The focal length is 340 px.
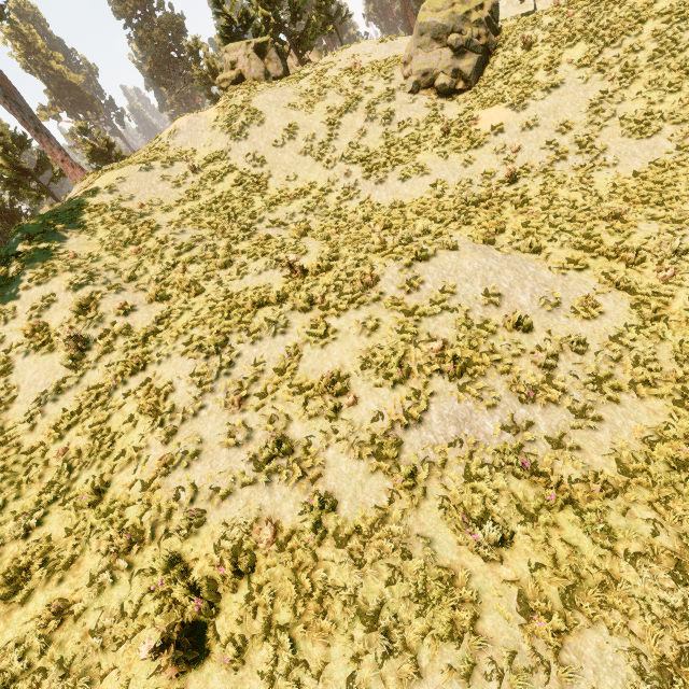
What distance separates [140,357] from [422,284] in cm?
795

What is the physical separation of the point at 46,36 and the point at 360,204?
109 metres

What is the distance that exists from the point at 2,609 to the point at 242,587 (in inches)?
165

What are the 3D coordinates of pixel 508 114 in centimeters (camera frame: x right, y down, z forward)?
(717, -1003, 1504)

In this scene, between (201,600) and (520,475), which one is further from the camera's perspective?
(520,475)

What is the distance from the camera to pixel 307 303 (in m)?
9.51

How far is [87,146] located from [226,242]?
35.5 metres

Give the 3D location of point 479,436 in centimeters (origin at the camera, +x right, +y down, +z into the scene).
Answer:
(268, 183, 684)

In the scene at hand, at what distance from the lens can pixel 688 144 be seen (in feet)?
41.3

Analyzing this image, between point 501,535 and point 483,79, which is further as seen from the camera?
point 483,79

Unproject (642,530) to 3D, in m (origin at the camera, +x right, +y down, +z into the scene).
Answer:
(4.68, 2.92, 5.42)

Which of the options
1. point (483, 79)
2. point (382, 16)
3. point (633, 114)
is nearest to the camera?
point (633, 114)

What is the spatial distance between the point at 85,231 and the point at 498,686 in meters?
17.9

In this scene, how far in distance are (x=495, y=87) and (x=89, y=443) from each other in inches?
840

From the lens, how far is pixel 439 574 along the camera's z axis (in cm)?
521

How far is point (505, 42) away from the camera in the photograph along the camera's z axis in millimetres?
17297

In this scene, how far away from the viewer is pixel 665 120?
523 inches

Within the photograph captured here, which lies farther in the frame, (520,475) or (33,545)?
(33,545)

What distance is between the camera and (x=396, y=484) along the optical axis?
21.0 feet

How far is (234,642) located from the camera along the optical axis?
191 inches

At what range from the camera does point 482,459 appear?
6539 millimetres

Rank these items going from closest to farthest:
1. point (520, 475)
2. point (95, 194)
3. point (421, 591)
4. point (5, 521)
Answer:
point (421, 591) → point (520, 475) → point (5, 521) → point (95, 194)

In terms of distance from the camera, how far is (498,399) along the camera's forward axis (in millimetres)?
7156
